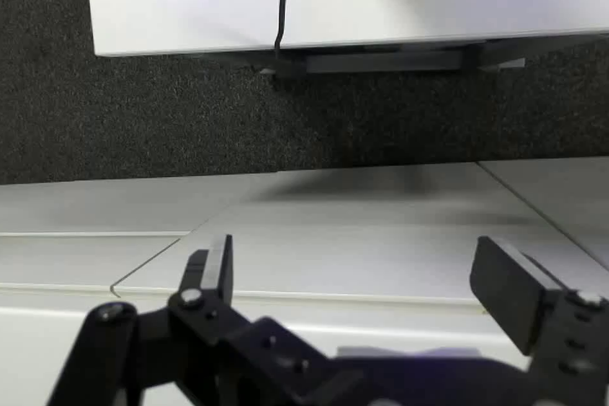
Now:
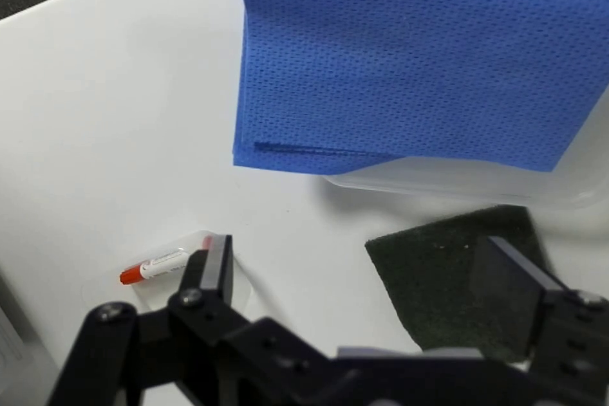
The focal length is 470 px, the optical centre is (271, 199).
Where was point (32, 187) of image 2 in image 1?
out of view
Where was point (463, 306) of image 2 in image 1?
out of view
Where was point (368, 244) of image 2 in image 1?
out of view
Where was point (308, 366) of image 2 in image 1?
on the gripper
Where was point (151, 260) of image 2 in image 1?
out of view
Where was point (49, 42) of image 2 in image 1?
[26, 344]
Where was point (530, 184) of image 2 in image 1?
out of view
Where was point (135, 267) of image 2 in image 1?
out of view
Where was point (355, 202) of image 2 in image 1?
out of view
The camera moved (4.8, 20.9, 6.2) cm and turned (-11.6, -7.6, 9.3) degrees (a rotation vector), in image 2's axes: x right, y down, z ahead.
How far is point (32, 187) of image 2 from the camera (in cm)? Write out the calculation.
Match in image 1: out of view, so can't triangulate
Depth ~ 50.6 cm
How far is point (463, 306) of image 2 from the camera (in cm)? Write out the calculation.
Match in image 1: out of view, so can't triangulate
Depth ~ 37.0 cm
